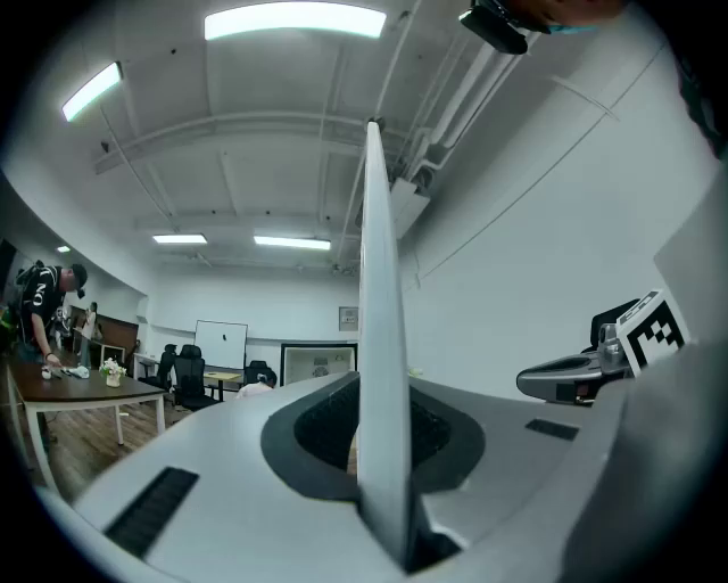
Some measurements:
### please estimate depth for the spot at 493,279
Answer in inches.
It's about 56.4 inches away.

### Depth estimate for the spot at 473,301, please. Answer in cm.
Maybe 163.0 centimeters.

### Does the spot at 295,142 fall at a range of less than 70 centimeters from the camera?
No.

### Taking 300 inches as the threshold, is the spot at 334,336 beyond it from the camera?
No.

